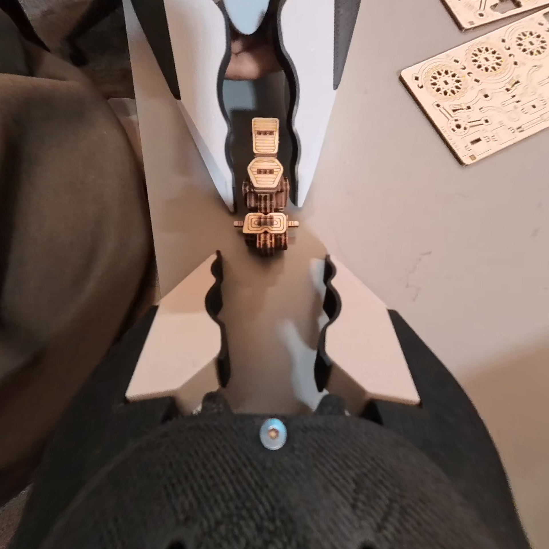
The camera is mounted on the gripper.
**Is the spot at x=195, y=530 out past 20 millimeters from the camera?
A: No
B: Yes**
B

**distance camera the spot at x=95, y=79
A: 215 millimeters
B: 363 millimeters
C: 614 millimeters
D: 1037 millimeters**
D

**Tell me the distance from the viewpoint to the spot at x=202, y=123.
A: 60 millimeters
B: 121 millimeters**
B

**Work out how far the spot at x=417, y=202 is from the camera's viewpoint.
A: 163 millimeters
B: 80 millimeters**
A

